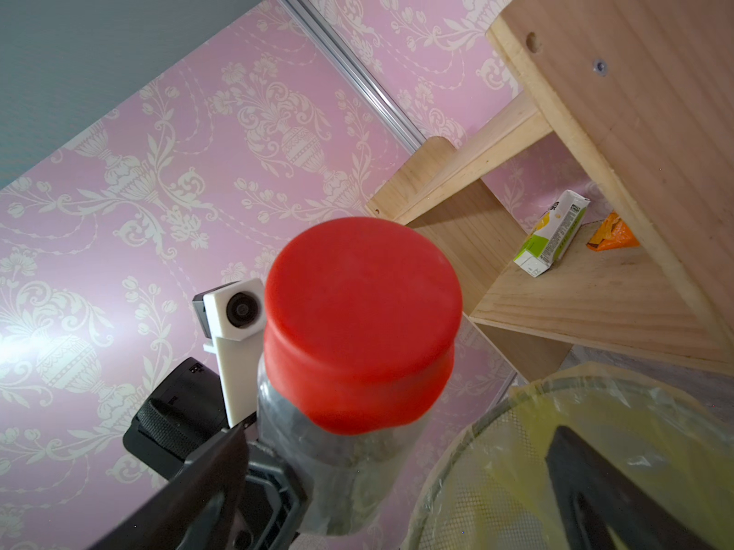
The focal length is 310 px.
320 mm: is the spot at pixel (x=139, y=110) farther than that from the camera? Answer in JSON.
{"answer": true}
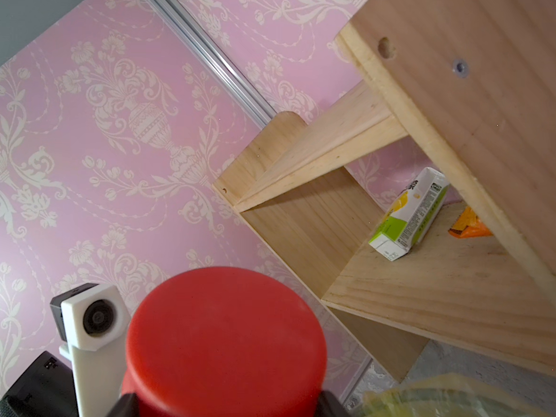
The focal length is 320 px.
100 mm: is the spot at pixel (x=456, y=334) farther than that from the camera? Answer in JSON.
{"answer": true}
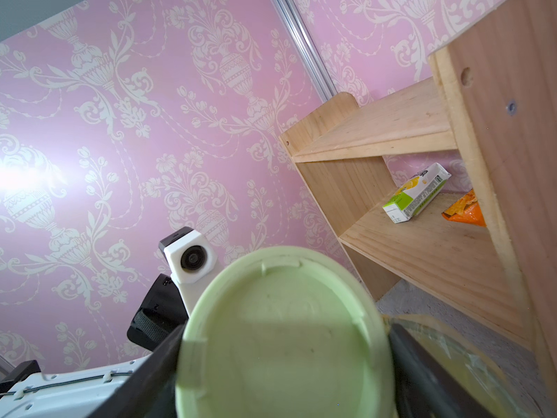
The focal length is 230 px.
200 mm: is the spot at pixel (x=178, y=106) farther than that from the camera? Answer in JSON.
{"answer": true}
